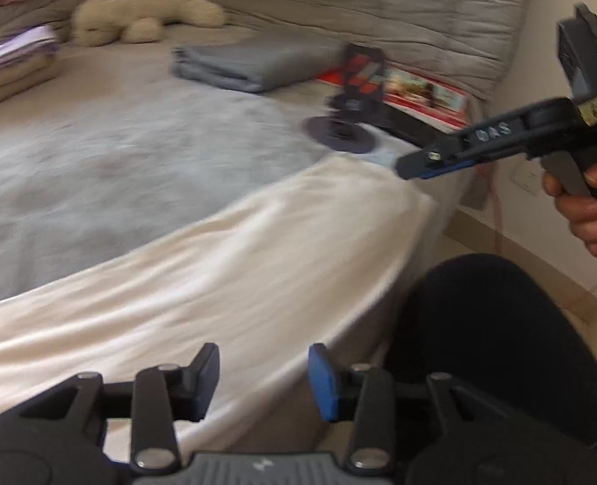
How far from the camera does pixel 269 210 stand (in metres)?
0.259

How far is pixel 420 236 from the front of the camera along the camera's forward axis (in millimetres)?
298

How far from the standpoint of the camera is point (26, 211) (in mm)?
231

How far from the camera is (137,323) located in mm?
177

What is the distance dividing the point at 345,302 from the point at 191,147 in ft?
0.686

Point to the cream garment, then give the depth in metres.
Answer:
(149, 291), 0.194 metres

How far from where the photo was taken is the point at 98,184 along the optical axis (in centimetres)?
26.7

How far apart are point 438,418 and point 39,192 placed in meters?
0.315

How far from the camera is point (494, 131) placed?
0.661 ft

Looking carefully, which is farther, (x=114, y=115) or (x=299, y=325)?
(x=114, y=115)

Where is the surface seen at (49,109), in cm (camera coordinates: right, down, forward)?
(-31.7, -18.1, 37.5)

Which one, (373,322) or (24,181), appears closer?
(373,322)

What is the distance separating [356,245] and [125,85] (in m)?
0.403

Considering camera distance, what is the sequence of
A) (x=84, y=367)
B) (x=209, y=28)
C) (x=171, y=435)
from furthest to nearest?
(x=209, y=28), (x=84, y=367), (x=171, y=435)

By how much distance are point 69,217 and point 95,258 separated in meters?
0.054

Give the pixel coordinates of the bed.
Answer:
(45, 174)

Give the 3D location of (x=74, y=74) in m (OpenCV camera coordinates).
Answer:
(-0.349, -0.278, 0.466)

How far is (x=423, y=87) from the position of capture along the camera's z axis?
1.705 feet

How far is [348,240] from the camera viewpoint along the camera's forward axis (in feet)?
0.829
